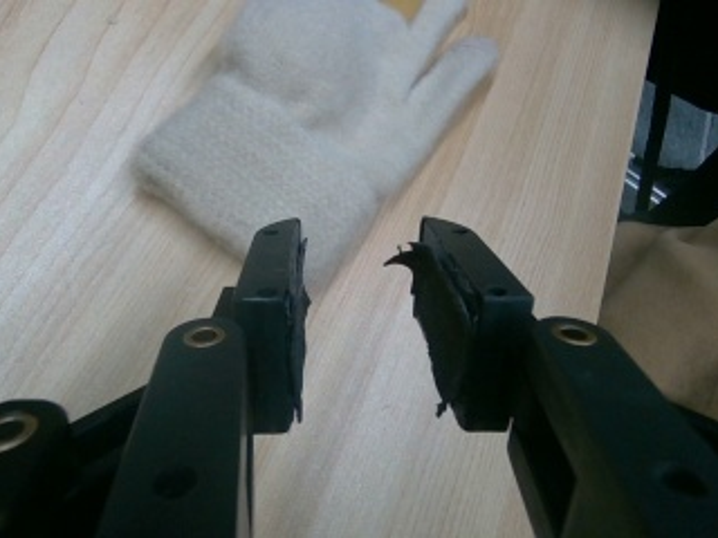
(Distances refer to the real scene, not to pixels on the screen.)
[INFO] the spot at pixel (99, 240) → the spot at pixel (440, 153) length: 14.2 cm
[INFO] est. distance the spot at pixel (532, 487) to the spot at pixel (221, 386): 4.9 cm
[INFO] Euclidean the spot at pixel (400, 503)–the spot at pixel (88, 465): 11.9 cm
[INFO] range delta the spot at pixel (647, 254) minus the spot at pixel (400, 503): 11.6 cm
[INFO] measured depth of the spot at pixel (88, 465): 6.3 cm
